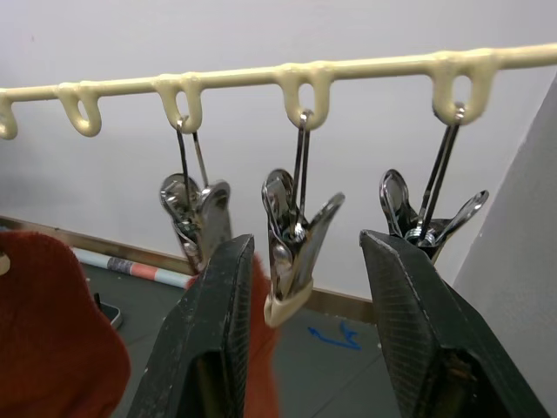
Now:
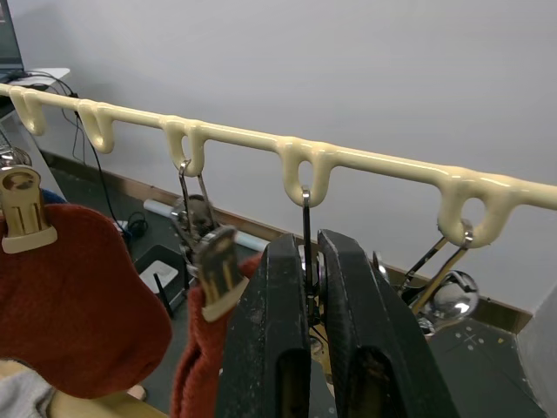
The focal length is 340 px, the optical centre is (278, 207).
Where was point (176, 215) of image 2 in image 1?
moved
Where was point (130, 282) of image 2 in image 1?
moved
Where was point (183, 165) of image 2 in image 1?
moved
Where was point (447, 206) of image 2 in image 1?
moved
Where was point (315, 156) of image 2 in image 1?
moved
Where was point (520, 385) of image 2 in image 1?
hidden
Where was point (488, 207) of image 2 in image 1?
moved
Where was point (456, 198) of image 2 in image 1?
moved
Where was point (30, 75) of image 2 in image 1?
out of view
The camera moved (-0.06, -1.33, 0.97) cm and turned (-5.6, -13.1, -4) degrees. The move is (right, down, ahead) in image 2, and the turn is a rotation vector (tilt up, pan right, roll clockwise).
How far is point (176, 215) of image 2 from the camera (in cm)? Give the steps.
In image 1: it moved, so can't triangulate
Depth ≈ 12.3 cm
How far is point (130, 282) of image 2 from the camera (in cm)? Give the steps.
In image 1: it moved, so can't triangulate
Depth ≈ 22.0 cm
